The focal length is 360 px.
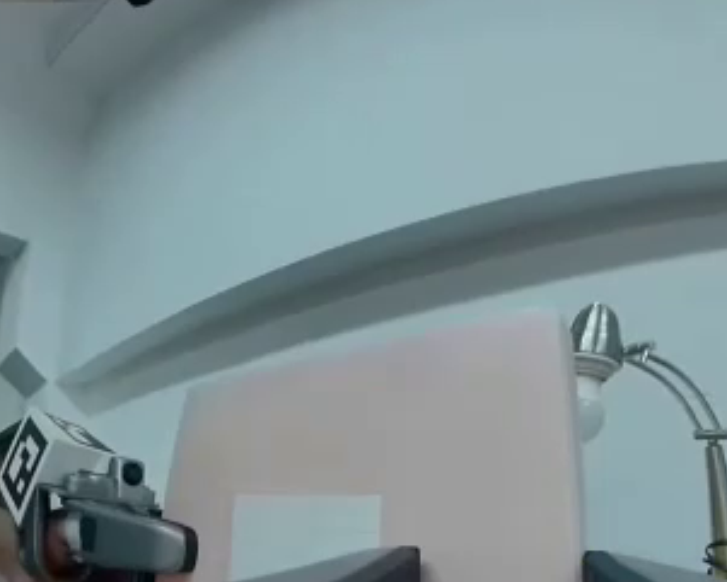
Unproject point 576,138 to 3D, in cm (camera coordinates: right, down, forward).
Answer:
(43.8, -36.4, 71.9)

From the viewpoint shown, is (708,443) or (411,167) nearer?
(708,443)

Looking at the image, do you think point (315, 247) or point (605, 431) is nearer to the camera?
point (605, 431)

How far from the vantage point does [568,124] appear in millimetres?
738

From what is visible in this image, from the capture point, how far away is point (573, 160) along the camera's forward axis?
2.310ft

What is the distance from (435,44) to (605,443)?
3.809ft

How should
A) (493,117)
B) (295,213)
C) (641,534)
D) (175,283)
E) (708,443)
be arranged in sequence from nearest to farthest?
(708,443), (641,534), (493,117), (295,213), (175,283)

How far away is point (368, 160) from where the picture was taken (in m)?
0.954

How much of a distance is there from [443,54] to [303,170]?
1.620ft

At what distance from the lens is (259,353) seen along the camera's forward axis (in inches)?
44.60

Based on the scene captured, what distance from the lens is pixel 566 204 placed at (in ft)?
2.482

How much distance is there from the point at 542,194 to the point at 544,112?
0.739ft

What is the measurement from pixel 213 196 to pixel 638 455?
1.381 meters

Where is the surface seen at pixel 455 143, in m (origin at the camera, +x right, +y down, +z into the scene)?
(0.196, -0.354, 0.854)

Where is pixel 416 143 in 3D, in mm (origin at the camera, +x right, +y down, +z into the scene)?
(113, -361, 904)

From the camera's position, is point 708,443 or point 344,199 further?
point 344,199

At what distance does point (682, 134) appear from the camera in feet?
1.990

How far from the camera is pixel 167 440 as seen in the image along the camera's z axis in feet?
4.085

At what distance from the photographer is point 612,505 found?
563mm

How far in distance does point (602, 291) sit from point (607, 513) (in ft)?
1.714

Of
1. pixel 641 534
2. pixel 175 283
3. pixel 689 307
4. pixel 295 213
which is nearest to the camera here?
pixel 641 534

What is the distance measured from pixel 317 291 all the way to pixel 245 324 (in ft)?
0.916

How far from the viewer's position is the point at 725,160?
540 millimetres
